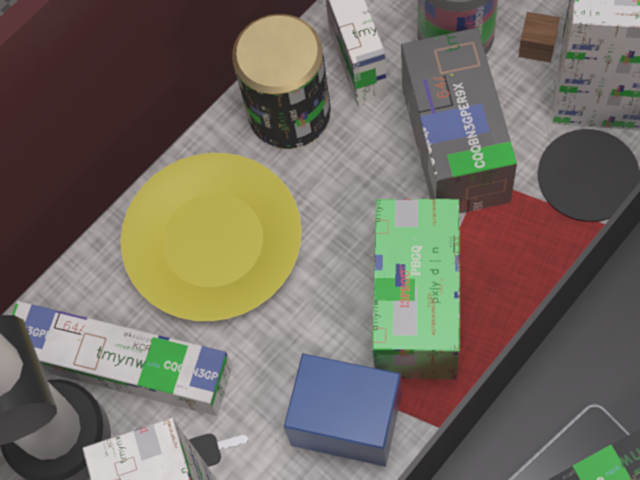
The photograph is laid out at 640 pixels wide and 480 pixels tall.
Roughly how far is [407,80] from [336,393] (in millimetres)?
279

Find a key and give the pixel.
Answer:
(214,447)

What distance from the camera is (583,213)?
3.548 ft

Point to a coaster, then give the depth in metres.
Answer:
(587, 174), 1.095 metres

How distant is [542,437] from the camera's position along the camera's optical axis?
1.014m

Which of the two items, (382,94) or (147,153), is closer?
(382,94)

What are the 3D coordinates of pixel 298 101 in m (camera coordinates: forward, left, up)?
(1.051, 0.018, 0.113)

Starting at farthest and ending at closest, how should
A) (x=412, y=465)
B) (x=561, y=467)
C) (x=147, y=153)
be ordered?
1. (x=147, y=153)
2. (x=561, y=467)
3. (x=412, y=465)

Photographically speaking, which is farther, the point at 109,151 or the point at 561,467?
the point at 109,151

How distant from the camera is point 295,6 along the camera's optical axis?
1371 mm

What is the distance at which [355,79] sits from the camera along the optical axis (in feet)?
3.599

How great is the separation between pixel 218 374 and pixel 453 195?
0.792 ft

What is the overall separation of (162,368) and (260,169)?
200 millimetres

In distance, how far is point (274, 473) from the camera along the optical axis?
1022 millimetres

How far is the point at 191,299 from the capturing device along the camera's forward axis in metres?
1.071

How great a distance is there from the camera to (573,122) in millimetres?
1112

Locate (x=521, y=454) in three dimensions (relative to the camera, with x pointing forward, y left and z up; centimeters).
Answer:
(101.0, -15.9, -16.9)

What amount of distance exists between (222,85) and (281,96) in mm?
329

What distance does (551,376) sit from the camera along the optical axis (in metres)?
1.032
